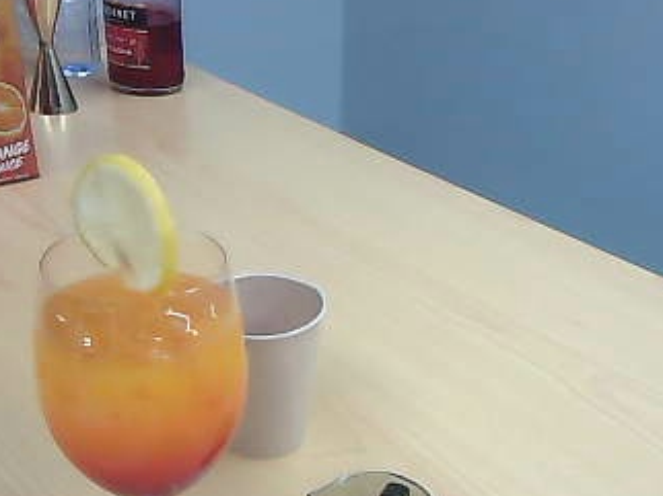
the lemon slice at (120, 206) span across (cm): 3.6
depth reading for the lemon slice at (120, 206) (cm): 35.5
